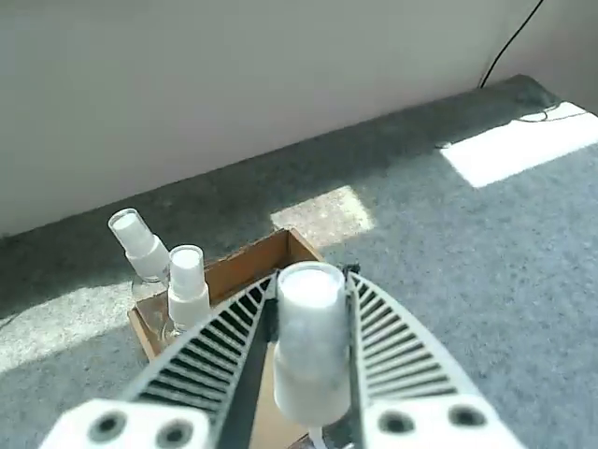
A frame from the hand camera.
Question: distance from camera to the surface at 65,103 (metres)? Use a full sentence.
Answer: The surface at 65,103 has a depth from the camera of 0.383 metres.

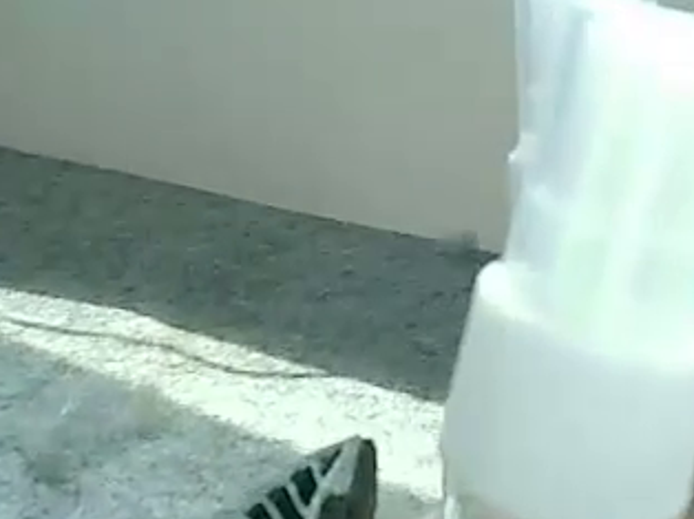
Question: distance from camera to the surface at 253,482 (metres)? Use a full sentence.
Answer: The surface at 253,482 has a depth from the camera of 0.265 metres.

